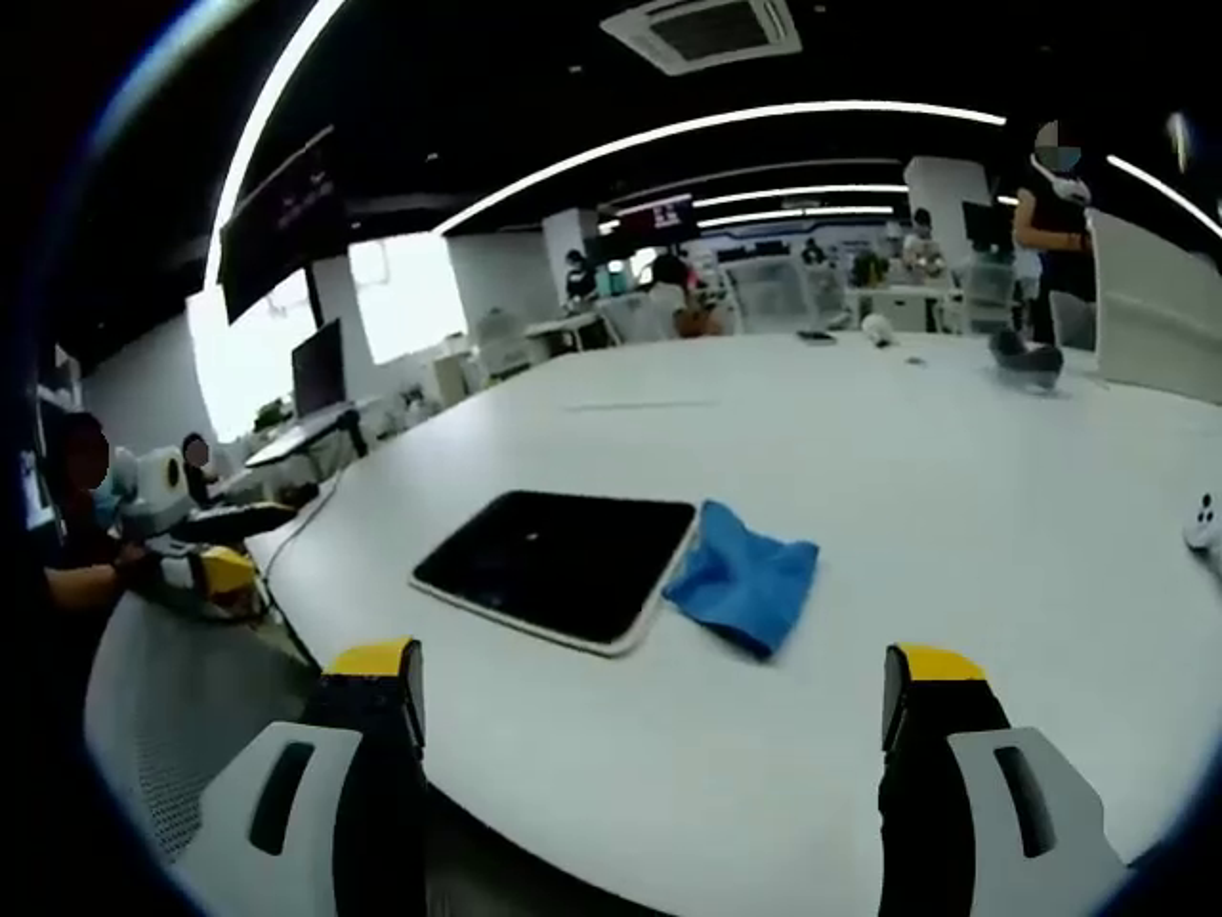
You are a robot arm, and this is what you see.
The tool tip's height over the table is 8 centimetres.
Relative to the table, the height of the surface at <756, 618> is 2 centimetres.
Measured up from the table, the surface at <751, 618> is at 2 centimetres.
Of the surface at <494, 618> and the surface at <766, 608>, the surface at <494, 618> is lower.
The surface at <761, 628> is 2 centimetres above the table.
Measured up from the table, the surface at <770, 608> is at 2 centimetres.
